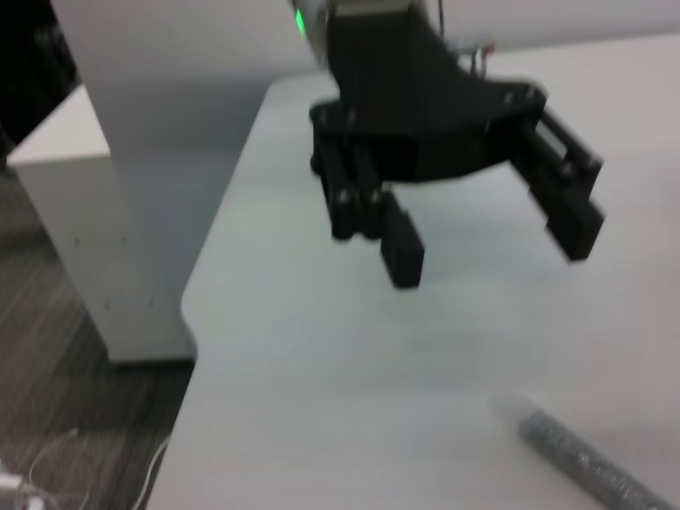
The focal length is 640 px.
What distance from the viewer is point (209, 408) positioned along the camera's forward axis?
32.2cm

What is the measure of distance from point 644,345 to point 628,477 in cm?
9.1

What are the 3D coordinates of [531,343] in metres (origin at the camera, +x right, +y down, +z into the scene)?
(0.095, 0.045, 0.332)

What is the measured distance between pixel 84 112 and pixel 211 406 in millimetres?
1172

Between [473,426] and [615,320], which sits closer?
[473,426]

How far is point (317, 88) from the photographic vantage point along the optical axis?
67.6 cm

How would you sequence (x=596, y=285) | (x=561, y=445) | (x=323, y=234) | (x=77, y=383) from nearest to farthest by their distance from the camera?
(x=561, y=445)
(x=596, y=285)
(x=323, y=234)
(x=77, y=383)

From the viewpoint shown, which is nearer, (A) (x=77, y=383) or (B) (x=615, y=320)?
(B) (x=615, y=320)

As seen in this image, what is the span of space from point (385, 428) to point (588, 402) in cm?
9.4

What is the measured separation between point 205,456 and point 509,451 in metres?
0.136

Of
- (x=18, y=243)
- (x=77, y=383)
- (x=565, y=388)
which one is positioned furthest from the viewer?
(x=18, y=243)

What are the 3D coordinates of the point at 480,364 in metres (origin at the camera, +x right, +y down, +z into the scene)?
(0.067, 0.054, 0.323)

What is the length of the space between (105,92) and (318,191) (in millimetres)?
396

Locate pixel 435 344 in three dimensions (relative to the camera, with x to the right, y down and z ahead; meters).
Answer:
(0.046, 0.047, 0.339)

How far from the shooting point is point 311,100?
65.0cm

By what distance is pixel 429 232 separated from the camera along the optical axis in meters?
0.427

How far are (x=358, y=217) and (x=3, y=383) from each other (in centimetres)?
154.5

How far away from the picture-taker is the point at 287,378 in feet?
1.090

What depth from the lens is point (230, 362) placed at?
13.67 inches

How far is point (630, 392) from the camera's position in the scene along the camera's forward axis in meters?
0.298

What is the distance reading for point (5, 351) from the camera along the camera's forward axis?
5.269 ft

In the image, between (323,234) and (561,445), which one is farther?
(323,234)

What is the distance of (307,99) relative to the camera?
2.152 ft
